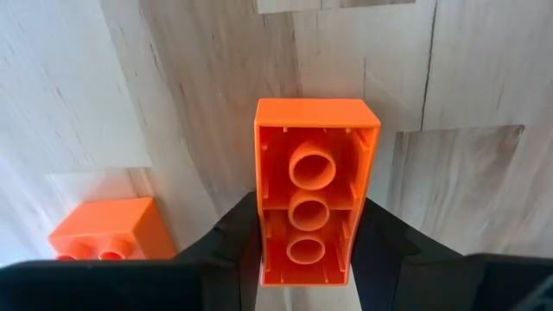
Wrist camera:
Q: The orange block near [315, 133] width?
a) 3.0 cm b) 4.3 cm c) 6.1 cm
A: a
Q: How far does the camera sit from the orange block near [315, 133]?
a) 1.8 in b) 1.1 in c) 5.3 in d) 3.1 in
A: d
